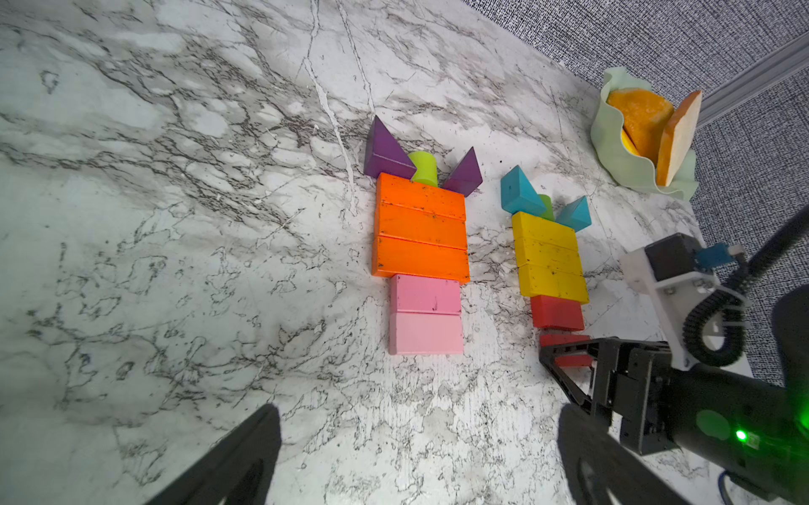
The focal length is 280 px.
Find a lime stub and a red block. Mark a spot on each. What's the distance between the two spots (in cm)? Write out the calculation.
Lime stub: at (424, 168), depth ≈ 26.9 cm
Red block: at (556, 312), depth ≈ 29.0 cm
Difference in the image plane ≈ 19.0 cm
Depth difference = 29.0 − 26.9 = 2.1 cm
Straight-line distance = √(difference in the image plane² + depth difference²) = √(19.0² + 2.1²) = 19.1 cm
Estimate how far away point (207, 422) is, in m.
0.16
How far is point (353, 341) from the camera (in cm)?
20.9
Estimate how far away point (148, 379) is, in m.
0.16
